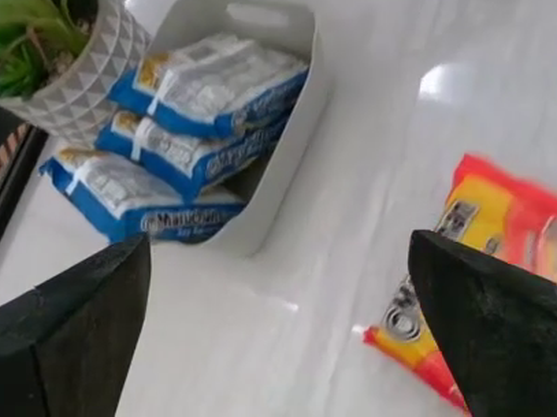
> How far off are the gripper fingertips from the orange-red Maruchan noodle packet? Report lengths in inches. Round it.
9 inches
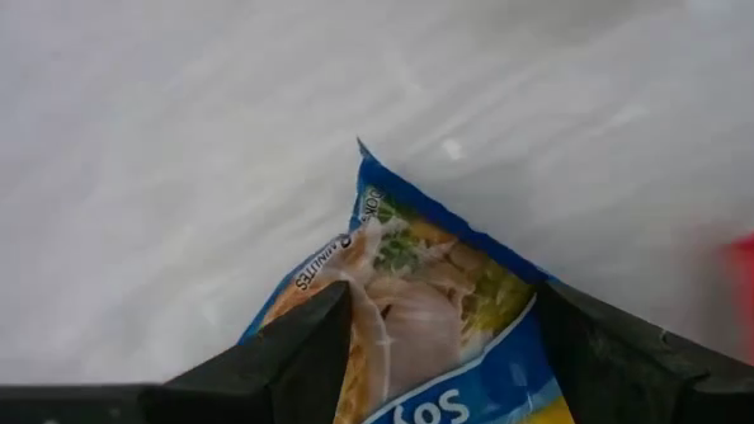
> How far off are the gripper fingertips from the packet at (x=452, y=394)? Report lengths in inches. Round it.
1 inch
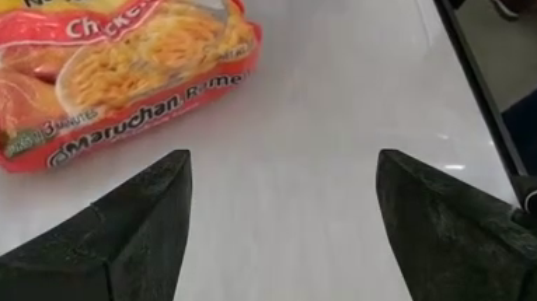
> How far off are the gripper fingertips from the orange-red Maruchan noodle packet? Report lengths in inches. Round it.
5 inches
